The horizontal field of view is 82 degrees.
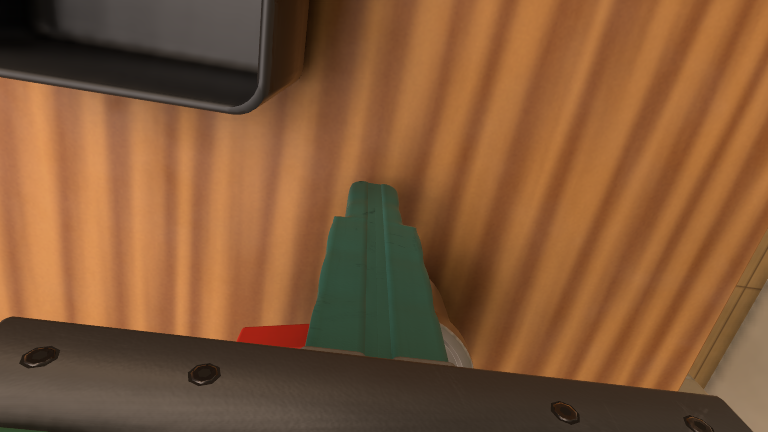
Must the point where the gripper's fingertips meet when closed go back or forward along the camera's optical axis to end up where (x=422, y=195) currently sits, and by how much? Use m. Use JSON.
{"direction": "forward", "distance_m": 0.023}

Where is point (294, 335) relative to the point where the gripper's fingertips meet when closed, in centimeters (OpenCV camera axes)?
(-3.1, 5.4, -2.4)

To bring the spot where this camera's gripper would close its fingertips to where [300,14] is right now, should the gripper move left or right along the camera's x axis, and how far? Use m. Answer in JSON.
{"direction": "left", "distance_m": 0.026}

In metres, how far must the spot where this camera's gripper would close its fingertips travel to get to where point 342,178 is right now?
0.028

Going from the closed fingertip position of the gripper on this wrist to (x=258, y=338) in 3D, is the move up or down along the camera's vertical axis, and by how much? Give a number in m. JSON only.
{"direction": "down", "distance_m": 0.055}

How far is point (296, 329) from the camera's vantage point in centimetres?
18.7

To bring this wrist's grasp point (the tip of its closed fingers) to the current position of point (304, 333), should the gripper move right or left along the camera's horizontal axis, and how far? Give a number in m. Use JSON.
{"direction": "left", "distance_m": 0.027}

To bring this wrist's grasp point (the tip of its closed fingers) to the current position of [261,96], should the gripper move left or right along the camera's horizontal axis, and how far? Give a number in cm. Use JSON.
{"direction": "left", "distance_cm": 3.1}

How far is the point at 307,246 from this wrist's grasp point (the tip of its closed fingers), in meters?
0.053

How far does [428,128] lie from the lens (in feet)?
0.714

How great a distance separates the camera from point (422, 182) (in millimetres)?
228

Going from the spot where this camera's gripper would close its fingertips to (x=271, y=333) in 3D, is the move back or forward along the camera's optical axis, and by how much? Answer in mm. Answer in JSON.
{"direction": "back", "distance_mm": 22}

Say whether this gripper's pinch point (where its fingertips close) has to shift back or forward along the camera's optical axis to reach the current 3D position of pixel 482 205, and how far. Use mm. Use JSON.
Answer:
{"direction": "forward", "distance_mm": 26}

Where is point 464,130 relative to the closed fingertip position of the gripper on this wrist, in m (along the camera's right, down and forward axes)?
(0.046, -0.038, 0.010)

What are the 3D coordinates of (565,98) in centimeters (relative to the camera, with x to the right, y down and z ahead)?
(8.8, -5.7, 21.4)

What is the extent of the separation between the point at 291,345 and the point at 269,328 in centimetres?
1.7

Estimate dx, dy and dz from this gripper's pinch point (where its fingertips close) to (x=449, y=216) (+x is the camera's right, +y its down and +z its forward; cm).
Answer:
(4.1, 0.5, 2.8)

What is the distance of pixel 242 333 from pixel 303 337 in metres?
0.027

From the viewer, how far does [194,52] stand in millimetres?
199
